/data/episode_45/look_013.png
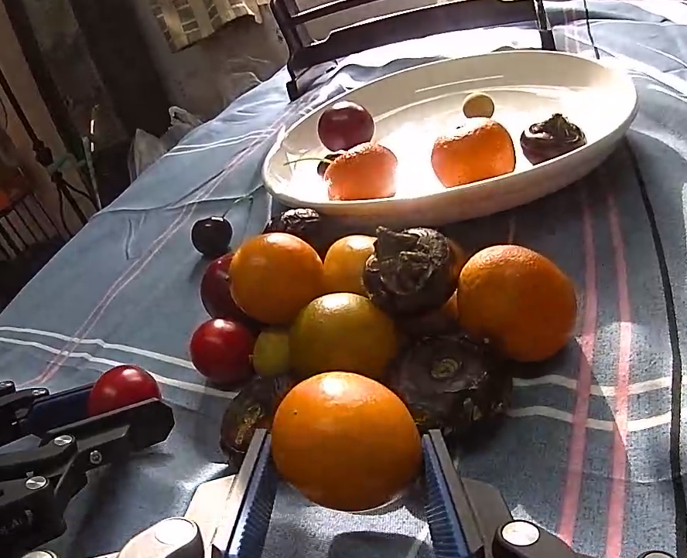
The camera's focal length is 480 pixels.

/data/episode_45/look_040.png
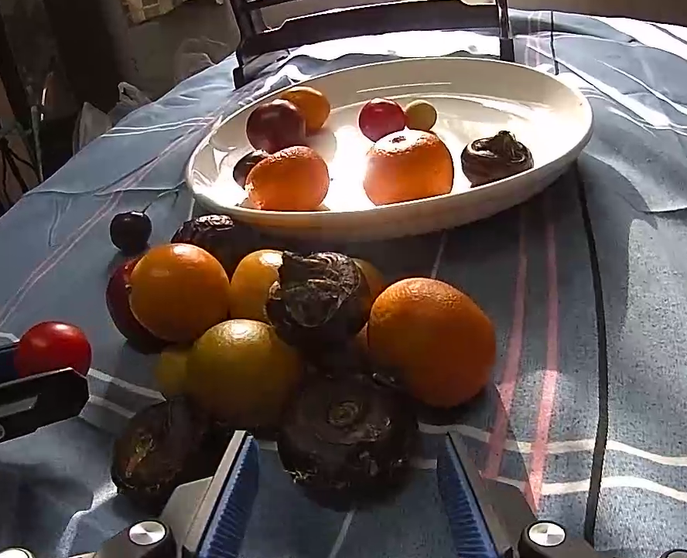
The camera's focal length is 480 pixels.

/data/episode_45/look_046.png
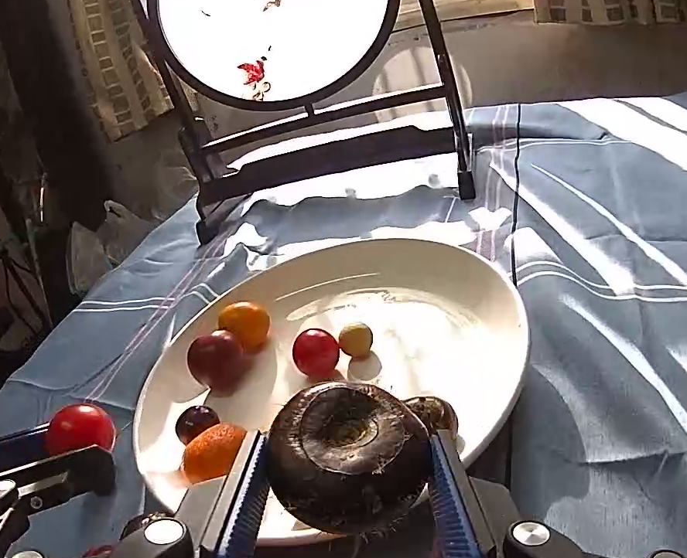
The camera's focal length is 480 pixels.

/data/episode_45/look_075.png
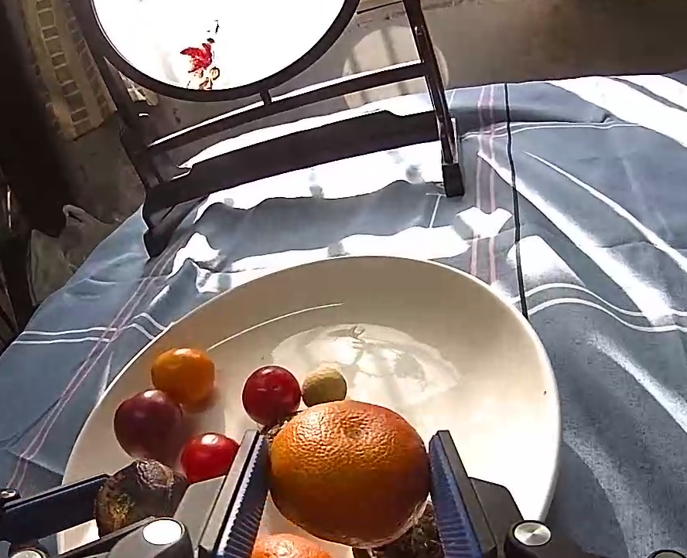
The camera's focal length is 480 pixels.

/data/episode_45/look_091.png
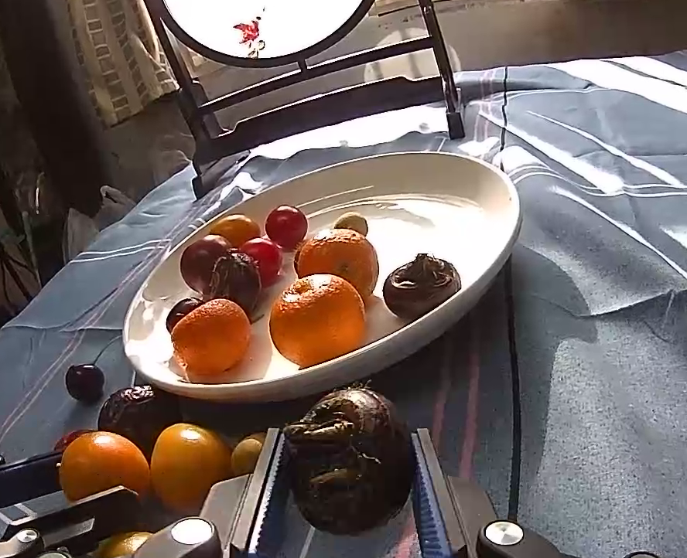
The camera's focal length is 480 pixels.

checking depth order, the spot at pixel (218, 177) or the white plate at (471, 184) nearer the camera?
white plate at (471, 184)
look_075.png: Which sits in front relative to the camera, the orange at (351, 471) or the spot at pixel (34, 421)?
orange at (351, 471)
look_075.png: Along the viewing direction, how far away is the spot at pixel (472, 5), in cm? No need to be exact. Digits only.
93
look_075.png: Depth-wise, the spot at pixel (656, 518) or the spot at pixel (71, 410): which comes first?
spot at pixel (656, 518)
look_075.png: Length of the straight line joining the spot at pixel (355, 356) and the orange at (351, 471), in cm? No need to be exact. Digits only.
16
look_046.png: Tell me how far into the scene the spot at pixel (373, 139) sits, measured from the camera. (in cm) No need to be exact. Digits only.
56
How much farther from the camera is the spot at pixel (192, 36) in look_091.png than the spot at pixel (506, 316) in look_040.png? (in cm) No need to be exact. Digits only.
37
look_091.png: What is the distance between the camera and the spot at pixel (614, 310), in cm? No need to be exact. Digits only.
20
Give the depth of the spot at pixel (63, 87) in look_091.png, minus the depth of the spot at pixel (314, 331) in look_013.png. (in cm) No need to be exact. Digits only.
126
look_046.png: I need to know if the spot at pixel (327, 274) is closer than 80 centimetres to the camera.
yes
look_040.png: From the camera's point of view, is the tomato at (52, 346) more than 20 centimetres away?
no
